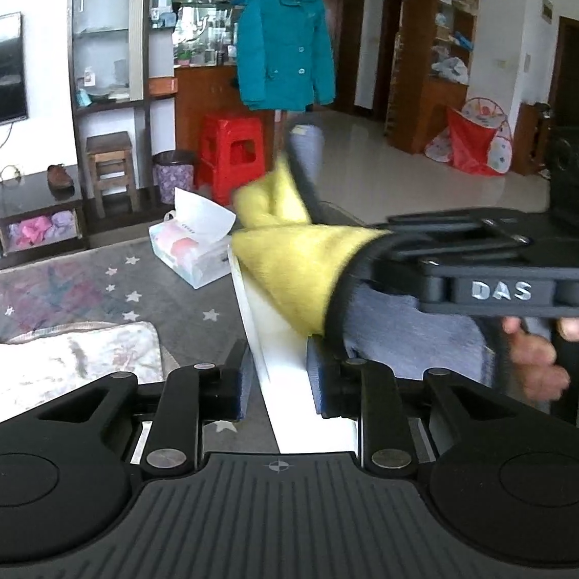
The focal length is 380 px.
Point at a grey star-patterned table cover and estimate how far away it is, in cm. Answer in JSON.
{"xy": [77, 289], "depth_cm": 49.9}
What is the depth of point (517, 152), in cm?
340.0
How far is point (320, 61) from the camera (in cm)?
174.4
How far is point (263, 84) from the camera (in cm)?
150.1
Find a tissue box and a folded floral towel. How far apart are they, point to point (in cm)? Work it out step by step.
Tissue box: pixel (194, 253), depth ≈ 50.3 cm
Folded floral towel: pixel (51, 371), depth ≈ 36.6 cm
Gap in the image plane ≈ 19.9 cm
Depth gap = 50.3 - 36.6 = 13.7 cm
Total distance = √(gap in the image plane² + depth gap²) = √(19.9² + 13.7²) = 24.2 cm
